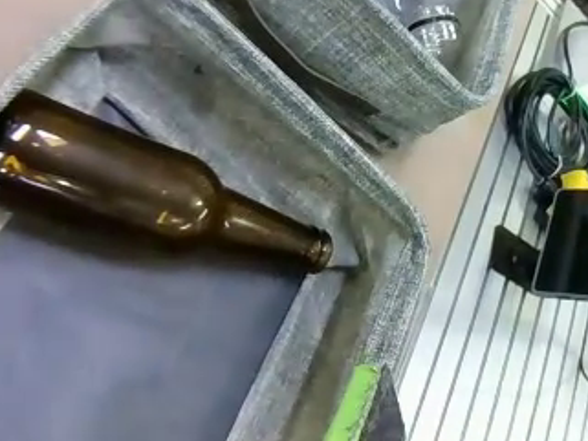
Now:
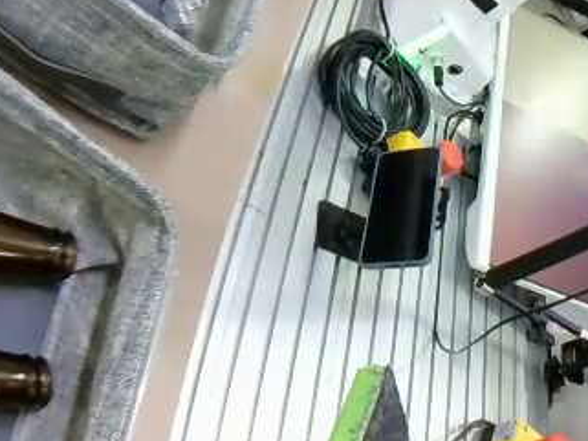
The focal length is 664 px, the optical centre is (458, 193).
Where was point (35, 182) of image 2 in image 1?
[291, 181]
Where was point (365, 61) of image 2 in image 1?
[548, 97]
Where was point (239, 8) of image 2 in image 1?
[486, 48]
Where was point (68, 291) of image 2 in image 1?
[310, 285]
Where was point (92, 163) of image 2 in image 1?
[361, 175]
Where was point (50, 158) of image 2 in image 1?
[309, 161]
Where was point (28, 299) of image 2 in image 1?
[275, 288]
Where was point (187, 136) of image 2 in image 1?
[415, 154]
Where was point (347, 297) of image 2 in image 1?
[510, 318]
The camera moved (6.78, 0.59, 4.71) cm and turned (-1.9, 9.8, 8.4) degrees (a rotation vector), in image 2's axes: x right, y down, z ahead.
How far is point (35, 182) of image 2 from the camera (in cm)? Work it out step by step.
In image 1: (291, 181)
Lens distortion: too large to triangulate
Depth ≈ 30.9 cm
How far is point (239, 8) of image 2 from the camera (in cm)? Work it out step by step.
In image 1: (486, 48)
Lens distortion: too large to triangulate
Depth ≈ 40.4 cm
